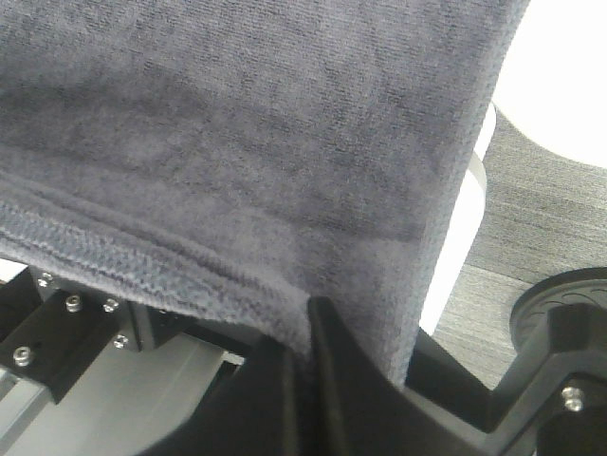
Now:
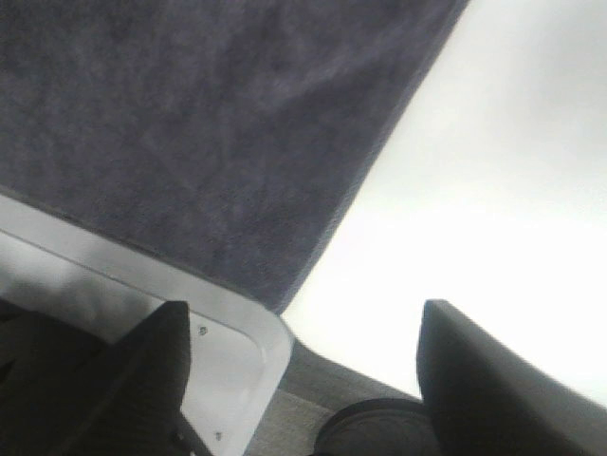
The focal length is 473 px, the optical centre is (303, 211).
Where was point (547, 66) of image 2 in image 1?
out of view
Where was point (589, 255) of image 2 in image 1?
out of view
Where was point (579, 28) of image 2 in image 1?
out of view
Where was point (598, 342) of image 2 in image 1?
out of view
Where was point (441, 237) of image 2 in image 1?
out of view
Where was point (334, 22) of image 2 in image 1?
out of view
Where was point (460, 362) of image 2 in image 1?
on the gripper
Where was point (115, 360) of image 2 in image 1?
on the gripper
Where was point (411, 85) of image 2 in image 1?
out of view
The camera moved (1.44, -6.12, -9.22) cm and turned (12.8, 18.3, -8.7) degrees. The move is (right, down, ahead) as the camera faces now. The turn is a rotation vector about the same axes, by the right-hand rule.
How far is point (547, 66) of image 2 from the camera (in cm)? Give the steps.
Same point in image 1: out of view, so can't triangulate
Depth by eye ≈ 21.8 cm
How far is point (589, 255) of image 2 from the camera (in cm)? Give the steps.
Same point in image 1: out of view, so can't triangulate
Depth by eye ≈ 25.0 cm
